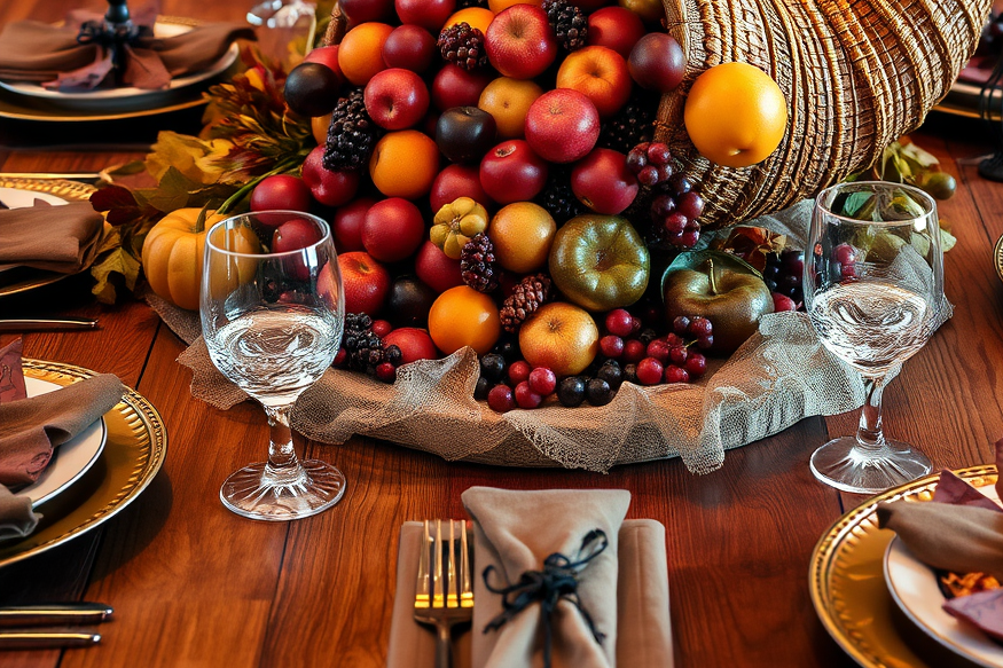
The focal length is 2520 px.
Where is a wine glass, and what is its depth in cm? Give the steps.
Position in the image: (874, 312)
Edge pixels: (867, 493), (874, 182)
Size in the image = sqrt((874 - 867)**2 + (493 - 182)**2) = 311 px
Physical size ~ 16.6 cm
Depth = focal length * physical size / size in the image = 2520 * 16.6 / 311 = 134.5 cm
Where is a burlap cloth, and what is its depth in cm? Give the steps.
Position in the image: (571, 433)
Edge pixels: (203, 399), (947, 317)
Size in the image = sqrt((947 - 203)**2 + (399 - 317)**2) = 749 px
Physical size ~ 40.7 cm
Depth = focal length * physical size / size in the image = 2520 * 40.7 / 749 = 136.9 cm
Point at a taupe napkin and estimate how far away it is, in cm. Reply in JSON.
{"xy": [518, 650], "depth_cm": 115.6}
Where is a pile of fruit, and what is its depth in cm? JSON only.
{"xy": [515, 160], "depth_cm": 140.0}
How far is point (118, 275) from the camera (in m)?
1.552
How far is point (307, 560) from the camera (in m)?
1.288
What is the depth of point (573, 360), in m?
1.385
